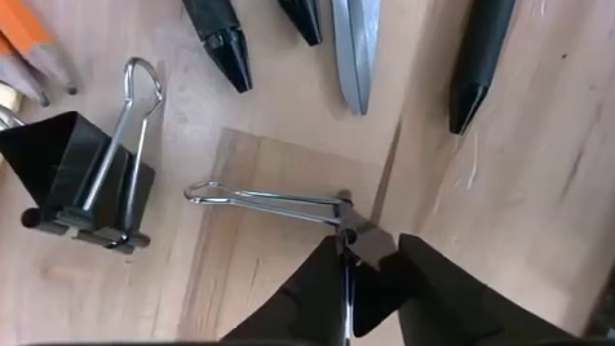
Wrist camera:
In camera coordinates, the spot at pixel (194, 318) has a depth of 0.117 metres.
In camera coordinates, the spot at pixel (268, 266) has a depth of 0.116 metres.
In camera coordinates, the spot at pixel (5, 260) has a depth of 0.110 metres.
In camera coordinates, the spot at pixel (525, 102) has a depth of 0.115 metres.
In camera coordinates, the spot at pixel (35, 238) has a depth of 0.109 metres.
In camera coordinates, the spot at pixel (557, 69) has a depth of 0.114 metres.
